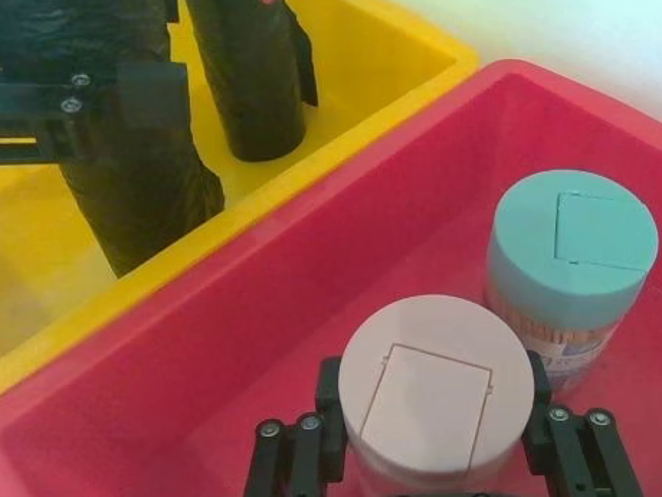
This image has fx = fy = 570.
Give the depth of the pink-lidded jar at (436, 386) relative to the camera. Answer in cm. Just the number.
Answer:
14.4
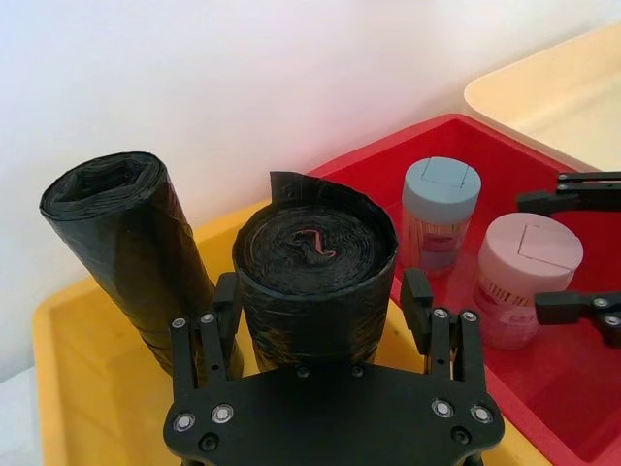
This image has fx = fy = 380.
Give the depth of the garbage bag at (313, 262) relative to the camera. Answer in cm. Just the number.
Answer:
10.8
